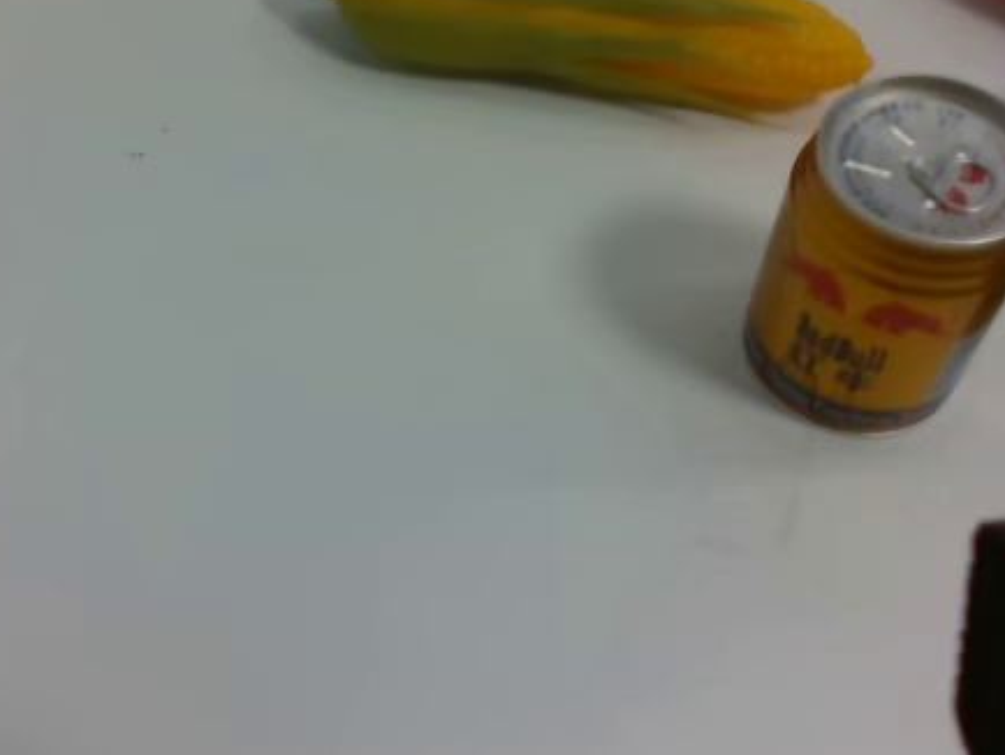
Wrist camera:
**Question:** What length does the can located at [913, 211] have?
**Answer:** Approximately 10.2 centimeters

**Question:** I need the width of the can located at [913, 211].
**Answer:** Approximately 6.0 centimeters

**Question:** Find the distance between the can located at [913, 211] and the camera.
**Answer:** Approximately 34.8 centimeters

